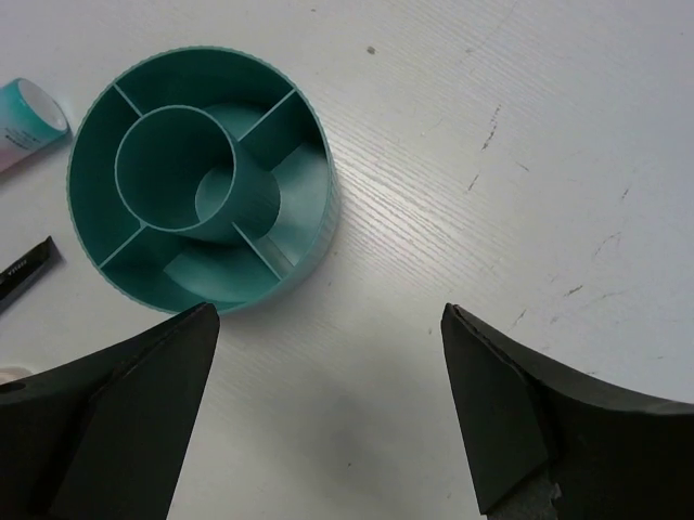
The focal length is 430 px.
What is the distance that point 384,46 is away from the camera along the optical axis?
1.054ft

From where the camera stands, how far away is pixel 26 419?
61mm

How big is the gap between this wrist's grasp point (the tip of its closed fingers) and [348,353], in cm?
17.2

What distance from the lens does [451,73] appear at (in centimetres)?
31.8

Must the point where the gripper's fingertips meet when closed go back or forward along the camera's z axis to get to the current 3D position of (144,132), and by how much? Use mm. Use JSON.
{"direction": "forward", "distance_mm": 66}

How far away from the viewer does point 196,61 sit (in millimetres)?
238

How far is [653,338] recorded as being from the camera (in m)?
0.303

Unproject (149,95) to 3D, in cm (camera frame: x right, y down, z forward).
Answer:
(-11.6, -10.0, 24.6)

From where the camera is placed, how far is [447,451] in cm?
30.8

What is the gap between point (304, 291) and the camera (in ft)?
1.045

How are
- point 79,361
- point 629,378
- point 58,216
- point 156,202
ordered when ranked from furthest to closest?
1. point 58,216
2. point 629,378
3. point 156,202
4. point 79,361

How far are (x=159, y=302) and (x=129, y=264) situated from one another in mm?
33

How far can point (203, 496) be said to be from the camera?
1.043ft

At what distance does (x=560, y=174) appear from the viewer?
1.019ft

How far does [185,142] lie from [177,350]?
0.171m

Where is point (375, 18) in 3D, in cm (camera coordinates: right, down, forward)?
(2.2, -18.9, 32.2)

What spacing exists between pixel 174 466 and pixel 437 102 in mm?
293

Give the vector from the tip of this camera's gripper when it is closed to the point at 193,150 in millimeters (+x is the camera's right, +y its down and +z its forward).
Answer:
(-89, -89, 113)

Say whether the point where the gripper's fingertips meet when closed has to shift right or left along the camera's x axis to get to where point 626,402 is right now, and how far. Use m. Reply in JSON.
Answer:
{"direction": "right", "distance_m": 0.051}

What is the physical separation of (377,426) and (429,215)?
16.1 cm

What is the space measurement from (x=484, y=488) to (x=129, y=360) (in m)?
0.091

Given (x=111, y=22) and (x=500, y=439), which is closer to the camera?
(x=500, y=439)

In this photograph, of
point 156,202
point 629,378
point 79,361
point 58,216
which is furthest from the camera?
point 58,216

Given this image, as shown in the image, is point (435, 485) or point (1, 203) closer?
point (435, 485)

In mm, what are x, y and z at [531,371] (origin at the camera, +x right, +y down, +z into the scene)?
(38, 22, 88)

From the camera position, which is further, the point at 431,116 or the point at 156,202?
the point at 431,116

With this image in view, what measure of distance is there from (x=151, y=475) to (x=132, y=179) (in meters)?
0.166
